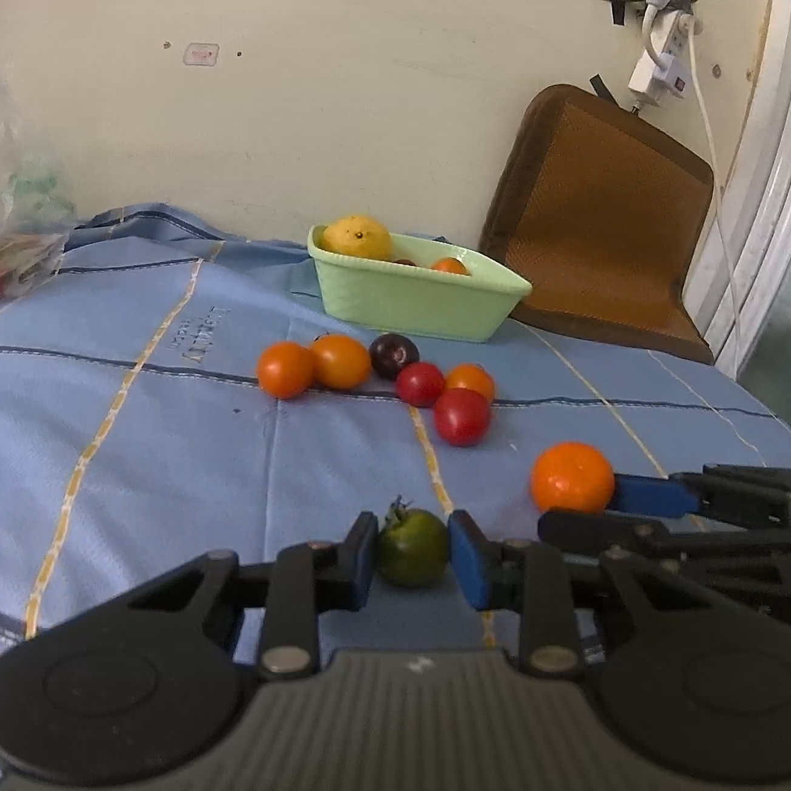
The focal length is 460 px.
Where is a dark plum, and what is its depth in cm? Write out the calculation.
Location: (395, 356)
Edges: (377, 337), (402, 369)
Size in the image = sqrt((402 - 377)**2 + (369 - 337)**2) = 41 px
Actual size ~ 2.4 cm
Distance from the camera = focal length * actual size / size in the image = 460 * 2.4 / 41 = 26.9 cm
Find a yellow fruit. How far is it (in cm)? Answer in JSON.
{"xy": [358, 238], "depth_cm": 36.9}
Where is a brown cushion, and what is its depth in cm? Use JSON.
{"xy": [597, 226], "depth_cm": 50.8}
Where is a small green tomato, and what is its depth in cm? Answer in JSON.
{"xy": [413, 548], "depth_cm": 14.2}
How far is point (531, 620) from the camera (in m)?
0.070
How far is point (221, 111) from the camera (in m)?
0.336
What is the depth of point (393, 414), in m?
0.237
